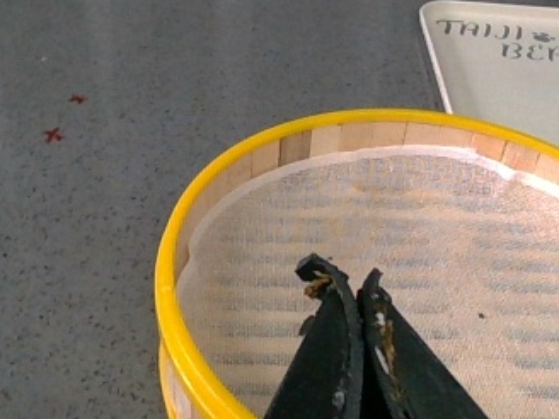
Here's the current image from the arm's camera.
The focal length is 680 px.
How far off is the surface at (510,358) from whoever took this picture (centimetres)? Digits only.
28.2
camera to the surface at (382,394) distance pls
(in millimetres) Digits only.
79
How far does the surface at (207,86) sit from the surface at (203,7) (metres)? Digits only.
0.145
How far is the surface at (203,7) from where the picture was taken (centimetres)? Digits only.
60.6
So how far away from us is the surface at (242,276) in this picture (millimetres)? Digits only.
304
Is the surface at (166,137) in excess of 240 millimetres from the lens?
Yes
